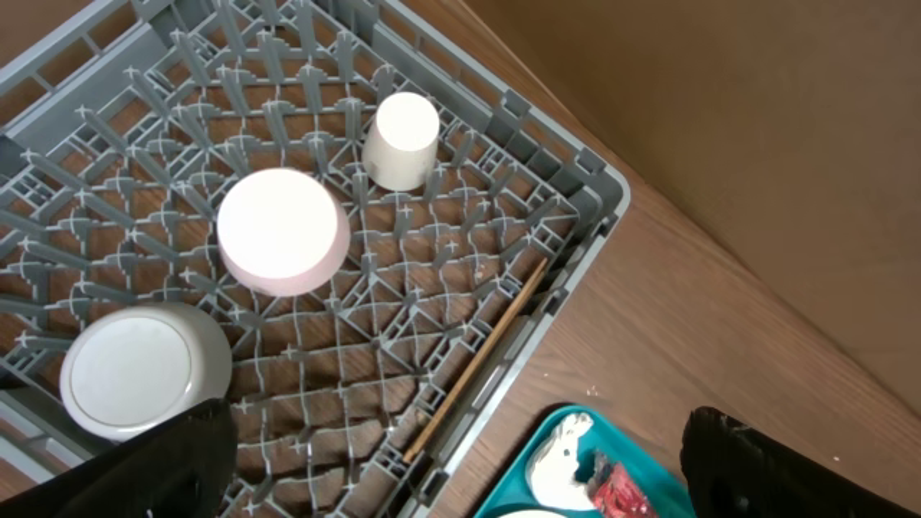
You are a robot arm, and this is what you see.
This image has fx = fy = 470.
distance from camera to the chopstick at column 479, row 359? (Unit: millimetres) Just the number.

480

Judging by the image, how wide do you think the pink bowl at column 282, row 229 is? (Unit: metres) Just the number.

0.11

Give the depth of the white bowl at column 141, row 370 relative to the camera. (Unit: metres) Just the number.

0.35

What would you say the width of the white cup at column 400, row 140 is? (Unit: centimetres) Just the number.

6

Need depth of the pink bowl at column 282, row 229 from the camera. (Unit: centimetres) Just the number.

40

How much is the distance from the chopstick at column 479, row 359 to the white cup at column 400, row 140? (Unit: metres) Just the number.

0.23

